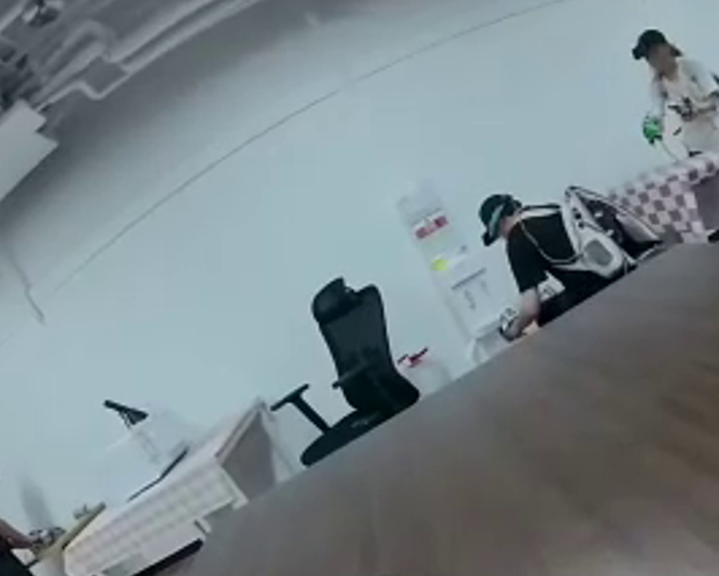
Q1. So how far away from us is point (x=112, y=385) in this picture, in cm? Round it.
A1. 255 cm, roughly.

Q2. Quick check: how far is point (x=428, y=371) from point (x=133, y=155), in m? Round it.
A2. Estimated: 2.31 m.

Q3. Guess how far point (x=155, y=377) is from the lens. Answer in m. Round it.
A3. 2.55 m, roughly.

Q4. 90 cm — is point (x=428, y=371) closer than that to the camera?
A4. no

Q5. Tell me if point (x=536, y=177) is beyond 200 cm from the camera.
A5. yes

